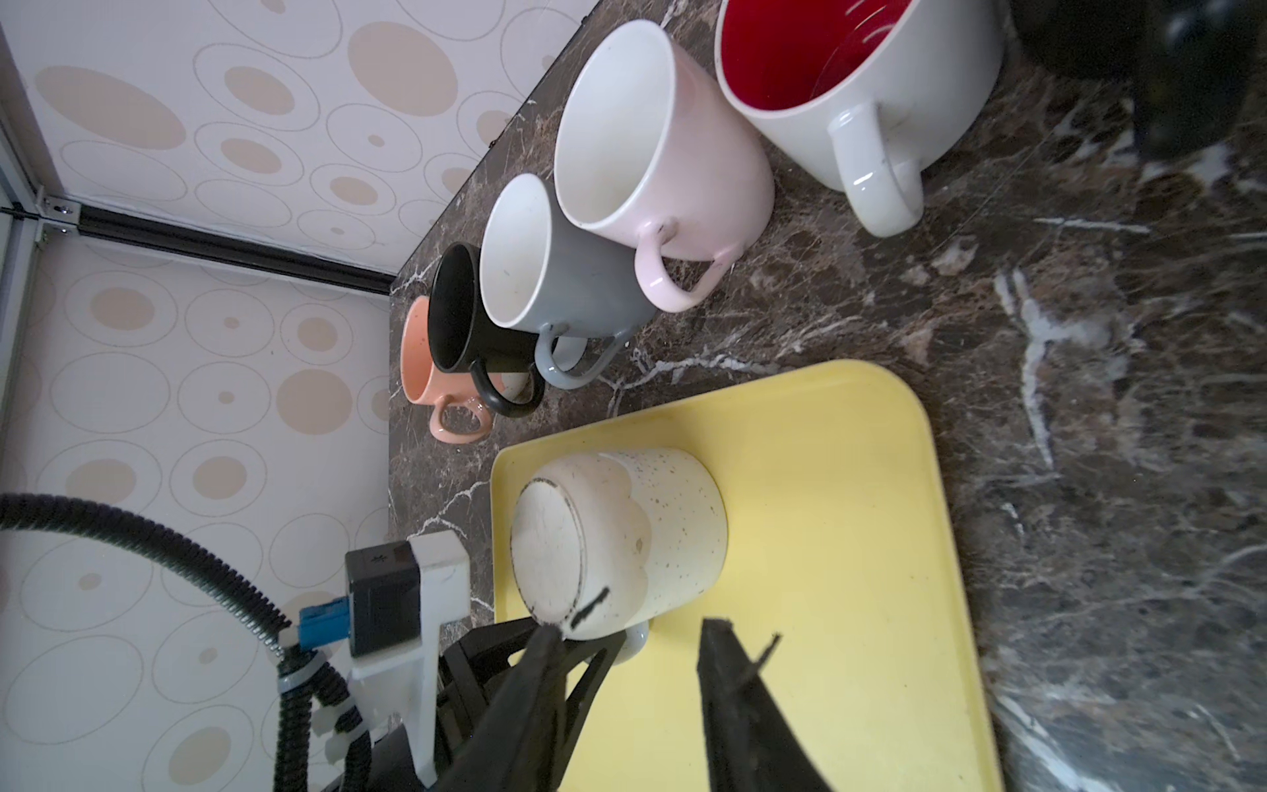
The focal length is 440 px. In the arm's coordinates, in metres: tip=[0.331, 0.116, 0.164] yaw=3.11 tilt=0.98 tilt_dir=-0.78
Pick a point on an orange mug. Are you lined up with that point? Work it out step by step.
Orange mug: pixel (437, 389)
Where the gripper would land if lowered vertically: (879, 546)
Error right in the image ~ -0.308 m
Error up in the image ~ 0.089 m
Image right, in the arm's axes = (cos(yaw), sin(yaw)) = (cos(3.11), sin(3.11)) = (-1.000, 0.032)
Image up, in the arm's axes = (-sin(yaw), cos(yaw)) = (-0.032, -1.000)
Move = error right * image right + error up * image up = -0.308 * (-1.000, 0.032) + 0.089 * (-0.032, -1.000) = (0.305, -0.099) m
Target = tip + move = (0.331, 0.116) + (0.305, -0.099) = (0.636, 0.017) m
Length of the move = sqrt(0.305**2 + (-0.099)**2) = 0.321 m
Lined up (within 0.02 m)? 0.321 >= 0.02, so no
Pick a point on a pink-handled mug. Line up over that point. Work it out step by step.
Pink-handled mug: pixel (662, 166)
Where the gripper would land if lowered vertically: (879, 546)
Error right in the image ~ -0.038 m
Error up in the image ~ 0.143 m
Image right, in the arm's axes = (cos(yaw), sin(yaw)) = (cos(3.11), sin(3.11)) = (-1.000, 0.032)
Image up, in the arm's axes = (-sin(yaw), cos(yaw)) = (-0.032, -1.000)
Move = error right * image right + error up * image up = -0.038 * (-1.000, 0.032) + 0.143 * (-0.032, -1.000) = (0.033, -0.144) m
Target = tip + move = (0.331, 0.116) + (0.033, -0.144) = (0.364, -0.028) m
Length of the move = sqrt(0.033**2 + (-0.144)**2) = 0.148 m
Lined up to begin with (within 0.02 m)? 0.148 >= 0.02, so no
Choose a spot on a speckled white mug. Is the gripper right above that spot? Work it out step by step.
Speckled white mug: pixel (617, 529)
Where the gripper would land if lowered vertically: (879, 546)
Error right in the image ~ -0.088 m
Error up in the image ~ 0.005 m
Image right, in the arm's axes = (cos(yaw), sin(yaw)) = (cos(3.11), sin(3.11)) = (-1.000, 0.032)
Image up, in the arm's axes = (-sin(yaw), cos(yaw)) = (-0.032, -1.000)
Move = error right * image right + error up * image up = -0.088 * (-1.000, 0.032) + 0.005 * (-0.032, -1.000) = (0.088, -0.008) m
Target = tip + move = (0.331, 0.116) + (0.088, -0.008) = (0.419, 0.108) m
Length of the move = sqrt(0.088**2 + (-0.008)**2) = 0.088 m
Lined up (within 0.02 m)? 0.088 >= 0.02, so no
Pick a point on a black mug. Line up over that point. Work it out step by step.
Black mug: pixel (477, 348)
Where the gripper would land if lowered vertically: (879, 546)
Error right in the image ~ -0.211 m
Error up in the image ~ 0.104 m
Image right, in the arm's axes = (cos(yaw), sin(yaw)) = (cos(3.11), sin(3.11)) = (-1.000, 0.032)
Image up, in the arm's axes = (-sin(yaw), cos(yaw)) = (-0.032, -1.000)
Move = error right * image right + error up * image up = -0.211 * (-1.000, 0.032) + 0.104 * (-0.032, -1.000) = (0.208, -0.111) m
Target = tip + move = (0.331, 0.116) + (0.208, -0.111) = (0.539, 0.005) m
Length of the move = sqrt(0.208**2 + (-0.111)**2) = 0.236 m
Lined up to begin with (within 0.02 m)? 0.236 >= 0.02, so no
